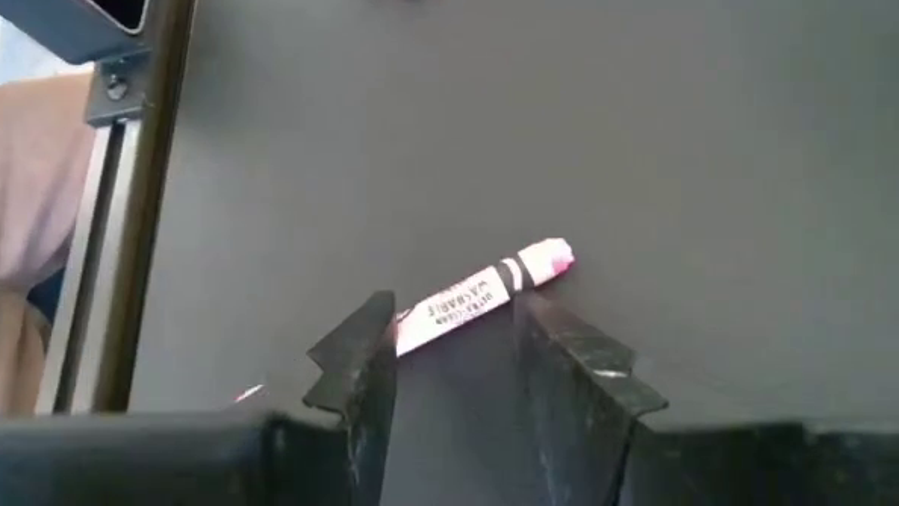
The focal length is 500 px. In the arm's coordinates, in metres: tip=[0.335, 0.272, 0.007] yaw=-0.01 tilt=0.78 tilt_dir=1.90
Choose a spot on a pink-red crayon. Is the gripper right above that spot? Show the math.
Pink-red crayon: pixel (479, 302)
Spot straight below the gripper: (467, 321)
Gap right in the picture ≈ 0.004 m
Gap up in the picture ≈ 0.004 m
Picture right, in the arm's axes = (cos(yaw), sin(yaw)) = (cos(-0.01), sin(-0.01)) = (1.000, -0.010)
Picture up, in the arm's axes = (-sin(yaw), cos(yaw)) = (0.010, 1.000)
Move = gap right × picture right + gap up × picture up = 0.004 × (1.000, -0.010) + 0.004 × (0.010, 1.000) = (0.004, 0.004) m
New position = tip + move = (0.335, 0.272) + (0.004, 0.004) = (0.339, 0.276) m
Distance to move = √(0.004² + 0.004²) = 0.006 m
Lined up (within 0.02 m)? 0.006 < 0.02, so yes
